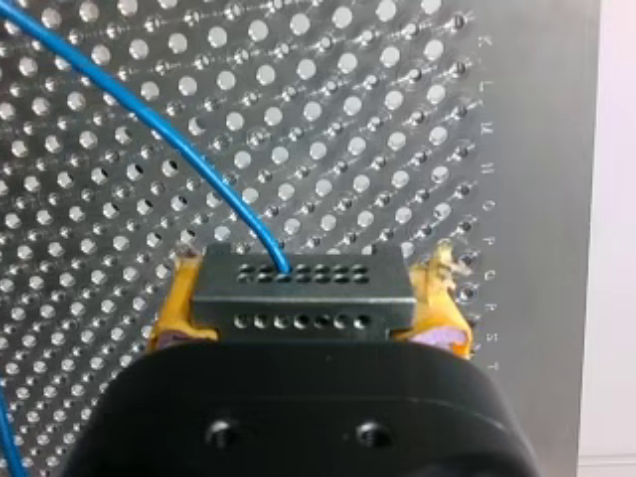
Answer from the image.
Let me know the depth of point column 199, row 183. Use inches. Approximately 12.6 in
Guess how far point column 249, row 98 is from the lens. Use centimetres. Approximately 30.1 cm
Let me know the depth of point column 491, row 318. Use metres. Approximately 0.336 m
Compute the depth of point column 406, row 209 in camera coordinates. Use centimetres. Approximately 31.5 cm
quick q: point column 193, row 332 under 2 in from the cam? No
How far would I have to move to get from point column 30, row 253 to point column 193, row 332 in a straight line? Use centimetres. Approximately 27.8 cm
